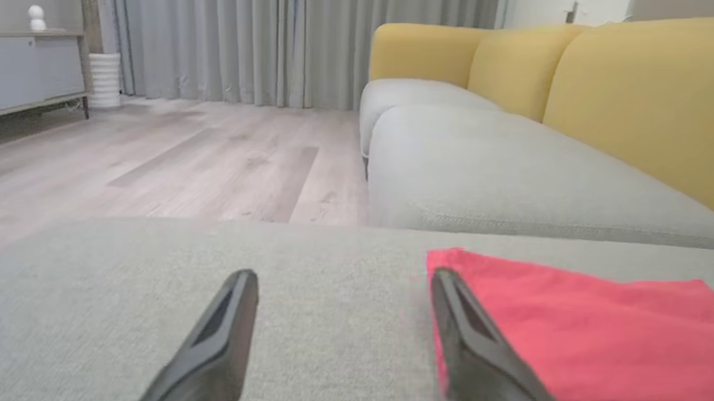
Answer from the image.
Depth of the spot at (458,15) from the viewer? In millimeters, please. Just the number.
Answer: 3514
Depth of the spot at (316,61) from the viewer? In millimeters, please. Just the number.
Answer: 3635
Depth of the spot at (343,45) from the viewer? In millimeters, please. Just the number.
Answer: 3599
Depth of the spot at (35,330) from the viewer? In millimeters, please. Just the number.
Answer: 275
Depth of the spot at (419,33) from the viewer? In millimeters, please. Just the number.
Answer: 2725
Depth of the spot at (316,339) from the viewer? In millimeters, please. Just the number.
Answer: 278
